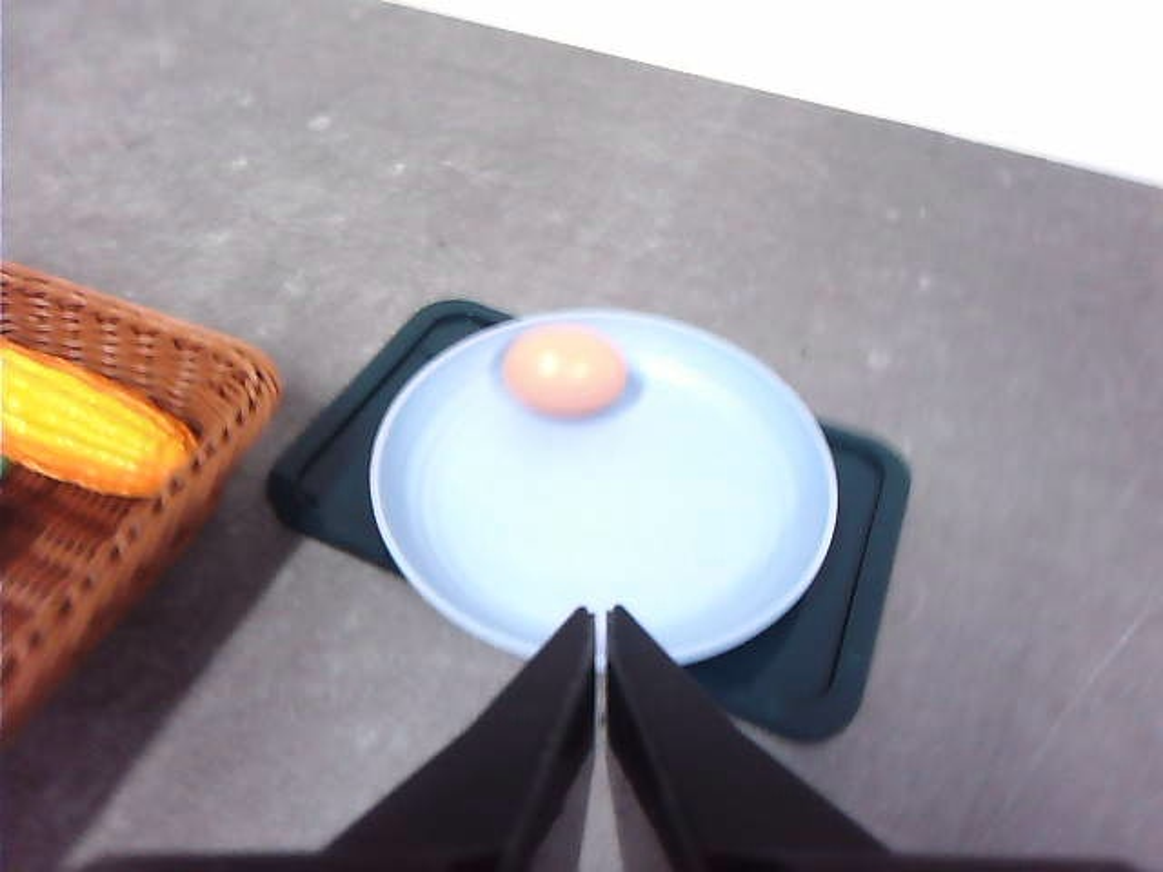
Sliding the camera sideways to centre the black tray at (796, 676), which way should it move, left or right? right
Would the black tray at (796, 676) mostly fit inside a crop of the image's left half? no
